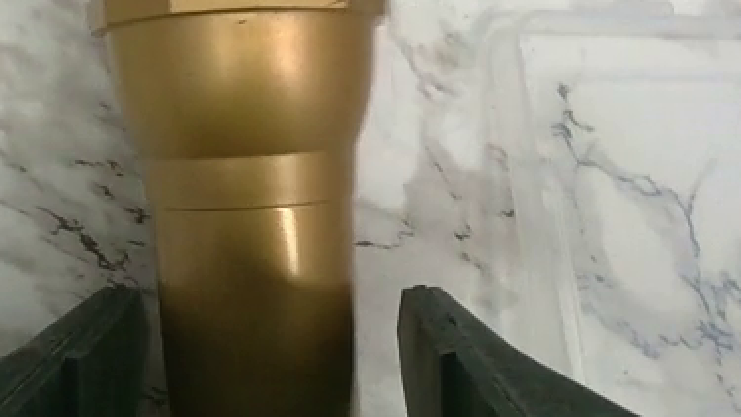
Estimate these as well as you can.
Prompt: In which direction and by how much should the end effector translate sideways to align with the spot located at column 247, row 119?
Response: left by 0.2 cm

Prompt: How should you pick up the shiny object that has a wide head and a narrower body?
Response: Close your fingers evenly around its narrower body and grip firmly enough that the smooth surface doesn't slip.

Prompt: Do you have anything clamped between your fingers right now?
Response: No, the fingers are open

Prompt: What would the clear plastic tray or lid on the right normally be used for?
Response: It would normally be used to hold or cover things.

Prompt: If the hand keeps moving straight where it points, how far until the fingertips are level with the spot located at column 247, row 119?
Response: 0.6 cm

